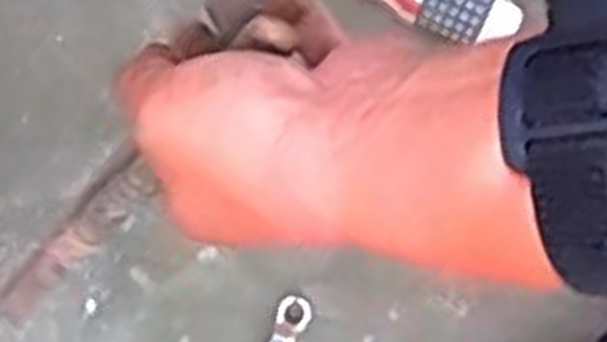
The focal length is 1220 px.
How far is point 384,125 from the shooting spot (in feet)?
1.075

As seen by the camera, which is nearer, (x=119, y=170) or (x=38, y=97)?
(x=119, y=170)

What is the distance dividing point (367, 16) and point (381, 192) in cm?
37.0

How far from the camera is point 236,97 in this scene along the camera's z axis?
35.3 centimetres

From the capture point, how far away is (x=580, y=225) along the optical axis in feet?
0.953

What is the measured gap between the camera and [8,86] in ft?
2.114

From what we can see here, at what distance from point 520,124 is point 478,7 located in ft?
1.192

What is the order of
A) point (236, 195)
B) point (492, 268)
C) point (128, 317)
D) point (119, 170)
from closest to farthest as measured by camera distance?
point (492, 268)
point (236, 195)
point (119, 170)
point (128, 317)

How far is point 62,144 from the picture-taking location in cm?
63.9

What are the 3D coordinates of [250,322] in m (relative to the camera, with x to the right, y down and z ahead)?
(-0.027, 0.077, 0.621)

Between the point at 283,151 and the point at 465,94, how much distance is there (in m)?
0.053

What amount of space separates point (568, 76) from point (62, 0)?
42.3cm

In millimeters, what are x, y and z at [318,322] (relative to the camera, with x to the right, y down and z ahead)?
(8, 77, 621)

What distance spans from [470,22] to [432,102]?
33.5cm

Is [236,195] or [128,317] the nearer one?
[236,195]

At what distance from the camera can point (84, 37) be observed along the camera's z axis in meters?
0.657

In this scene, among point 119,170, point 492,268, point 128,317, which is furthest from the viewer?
point 128,317

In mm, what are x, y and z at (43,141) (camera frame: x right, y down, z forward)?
(-138, -16, 639)

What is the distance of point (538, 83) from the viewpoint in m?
0.295

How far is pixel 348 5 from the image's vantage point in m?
0.680

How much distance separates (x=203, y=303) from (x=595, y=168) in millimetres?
363

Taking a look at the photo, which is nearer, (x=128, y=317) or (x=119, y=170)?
(x=119, y=170)

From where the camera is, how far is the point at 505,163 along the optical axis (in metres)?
0.302
